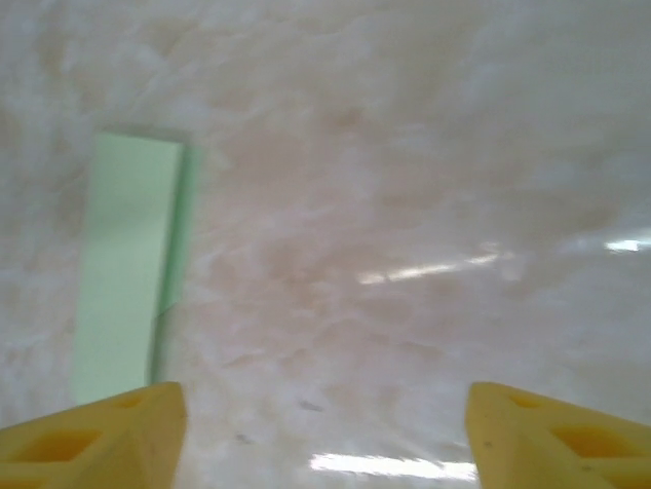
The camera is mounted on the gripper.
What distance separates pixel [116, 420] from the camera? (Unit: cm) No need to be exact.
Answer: Close to 7cm.
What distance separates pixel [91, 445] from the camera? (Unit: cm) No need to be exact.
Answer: Roughly 6cm.
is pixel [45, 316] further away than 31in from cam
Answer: no
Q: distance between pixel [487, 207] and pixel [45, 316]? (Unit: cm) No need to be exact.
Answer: They're about 33cm apart.
